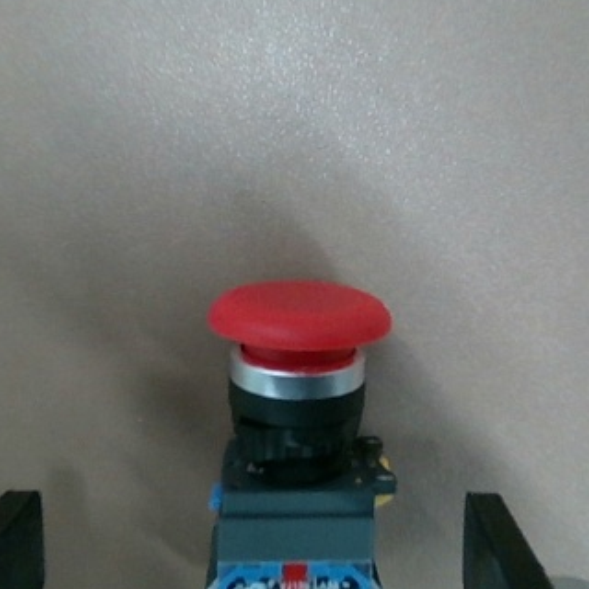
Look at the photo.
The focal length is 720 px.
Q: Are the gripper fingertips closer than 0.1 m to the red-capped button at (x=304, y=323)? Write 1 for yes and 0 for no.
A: 1
